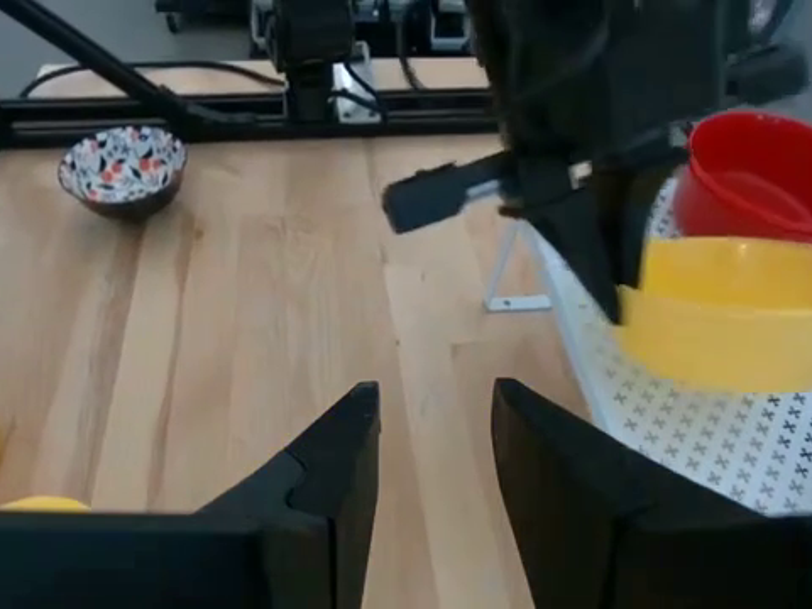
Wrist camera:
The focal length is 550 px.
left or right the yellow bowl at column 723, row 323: right
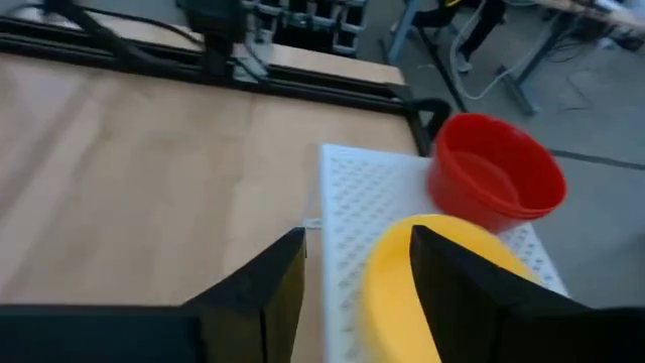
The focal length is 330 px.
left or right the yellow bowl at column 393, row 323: right
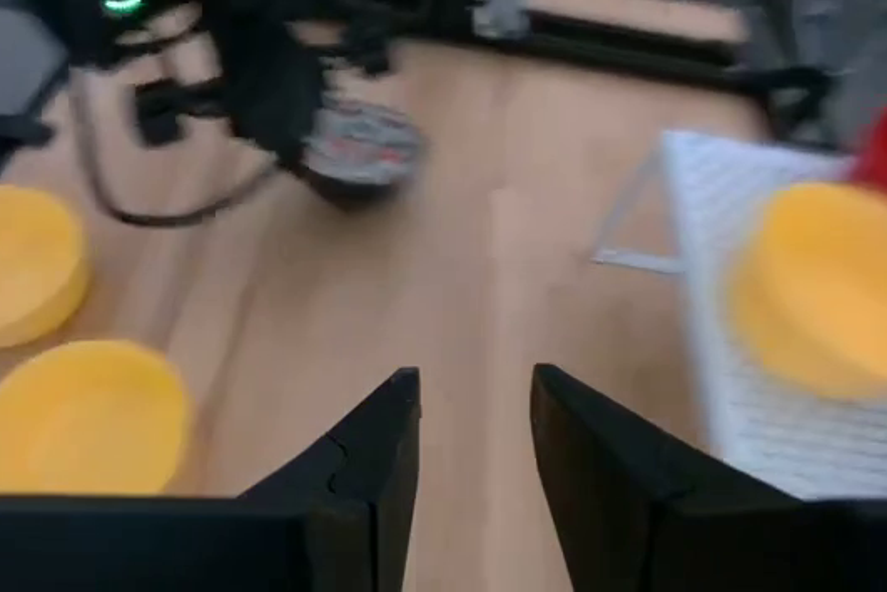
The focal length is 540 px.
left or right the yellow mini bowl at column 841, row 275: right
